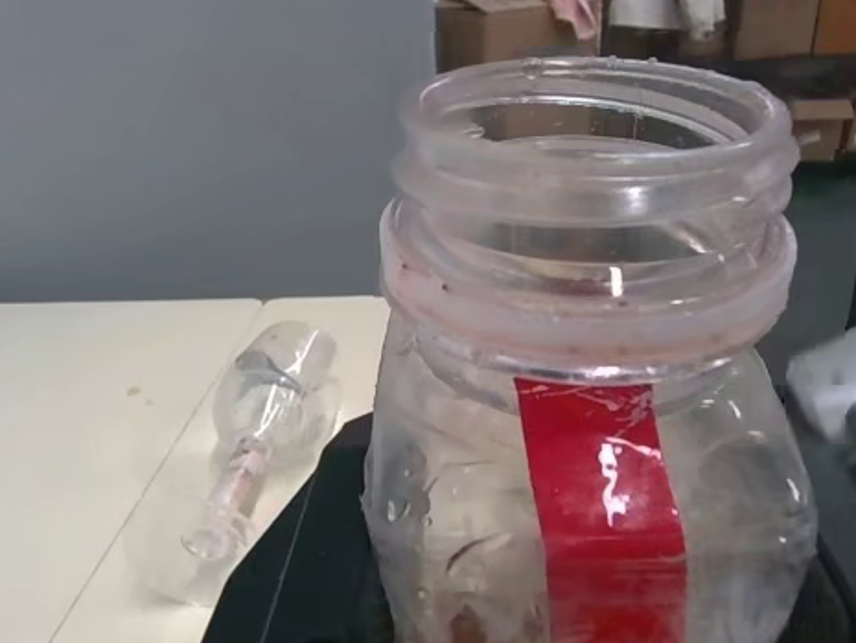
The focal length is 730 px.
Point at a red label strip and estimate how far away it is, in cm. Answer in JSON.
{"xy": [612, 531], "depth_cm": 5.9}
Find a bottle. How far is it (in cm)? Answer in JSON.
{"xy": [575, 402], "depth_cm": 6.4}
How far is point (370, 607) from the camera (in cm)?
6.2
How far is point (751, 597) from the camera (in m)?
0.06
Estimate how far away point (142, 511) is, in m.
0.39
